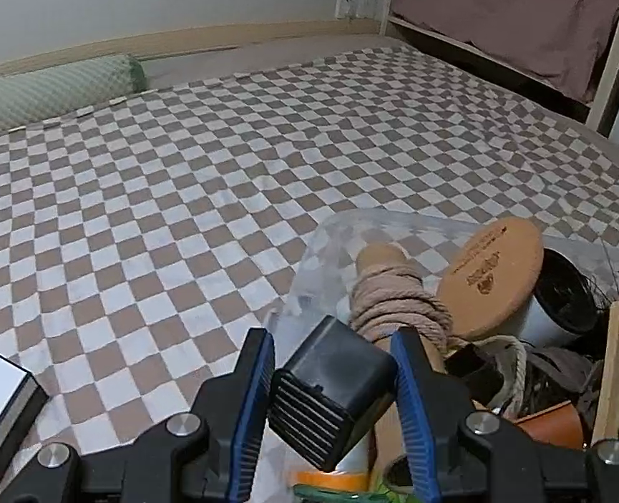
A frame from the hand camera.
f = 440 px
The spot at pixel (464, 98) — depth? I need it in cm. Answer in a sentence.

It's 104.2 cm away.

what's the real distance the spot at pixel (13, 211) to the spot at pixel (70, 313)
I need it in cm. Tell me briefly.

Best guess: 26.2 cm.

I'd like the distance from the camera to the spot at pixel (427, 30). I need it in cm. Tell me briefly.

Estimated at 127.0 cm.

